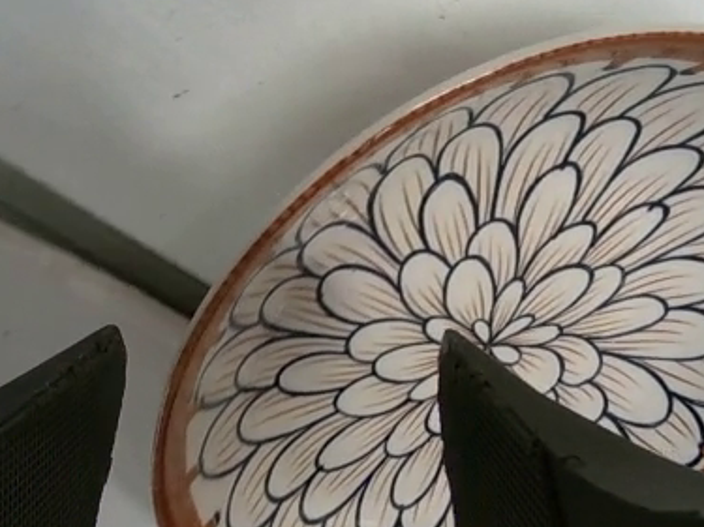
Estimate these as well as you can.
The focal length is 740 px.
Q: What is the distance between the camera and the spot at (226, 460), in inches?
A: 7.6 inches
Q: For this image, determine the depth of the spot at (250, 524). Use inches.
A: 8.3 inches
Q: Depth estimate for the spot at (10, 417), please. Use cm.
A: 9.4 centimeters
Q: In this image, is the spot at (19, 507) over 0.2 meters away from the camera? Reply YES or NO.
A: NO
